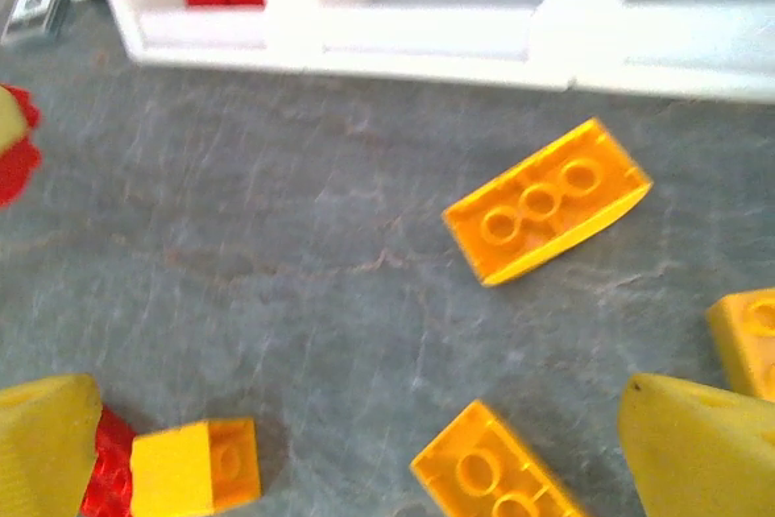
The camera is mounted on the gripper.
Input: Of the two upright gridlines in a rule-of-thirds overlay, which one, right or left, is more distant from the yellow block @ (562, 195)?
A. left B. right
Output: A.
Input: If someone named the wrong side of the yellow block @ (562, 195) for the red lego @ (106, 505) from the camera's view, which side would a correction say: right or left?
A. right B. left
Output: B.
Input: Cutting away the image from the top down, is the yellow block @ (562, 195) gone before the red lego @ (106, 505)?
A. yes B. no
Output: A.
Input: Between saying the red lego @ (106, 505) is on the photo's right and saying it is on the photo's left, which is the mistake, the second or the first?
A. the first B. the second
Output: A.
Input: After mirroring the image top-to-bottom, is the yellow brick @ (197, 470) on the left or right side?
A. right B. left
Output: B.
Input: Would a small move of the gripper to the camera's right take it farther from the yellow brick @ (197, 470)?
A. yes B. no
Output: A.
